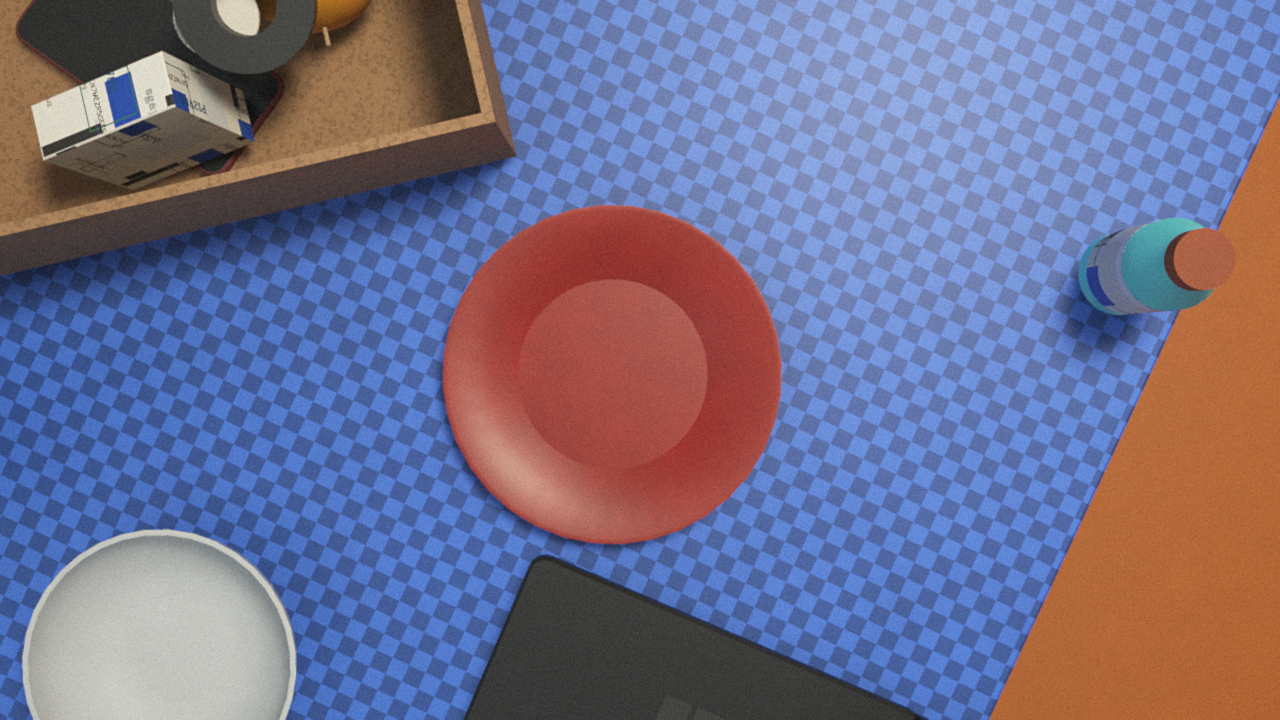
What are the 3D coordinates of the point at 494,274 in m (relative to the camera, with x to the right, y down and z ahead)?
(-0.081, -0.048, 0.796)

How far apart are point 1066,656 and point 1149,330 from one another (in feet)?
2.729

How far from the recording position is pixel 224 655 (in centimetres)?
80.8

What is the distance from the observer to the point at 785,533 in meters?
0.811

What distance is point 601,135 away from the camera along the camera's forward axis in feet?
2.660

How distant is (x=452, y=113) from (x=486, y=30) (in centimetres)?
5.0

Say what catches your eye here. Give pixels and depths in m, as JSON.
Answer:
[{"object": "plate", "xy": [612, 374], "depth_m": 0.807}, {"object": "box", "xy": [142, 122], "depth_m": 0.719}]

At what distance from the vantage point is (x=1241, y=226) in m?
1.549

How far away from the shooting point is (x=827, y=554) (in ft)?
2.662

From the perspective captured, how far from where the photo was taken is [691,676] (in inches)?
31.48

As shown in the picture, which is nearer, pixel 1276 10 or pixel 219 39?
pixel 219 39

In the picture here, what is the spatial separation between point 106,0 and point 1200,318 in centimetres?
118.9

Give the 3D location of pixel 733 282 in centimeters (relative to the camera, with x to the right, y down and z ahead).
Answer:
(5.2, -4.3, 79.6)

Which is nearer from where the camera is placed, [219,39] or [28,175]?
[219,39]

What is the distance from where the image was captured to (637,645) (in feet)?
2.623

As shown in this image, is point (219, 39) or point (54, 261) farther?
point (54, 261)

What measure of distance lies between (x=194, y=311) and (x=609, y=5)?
29.4 cm

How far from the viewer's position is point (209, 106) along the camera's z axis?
74.6cm
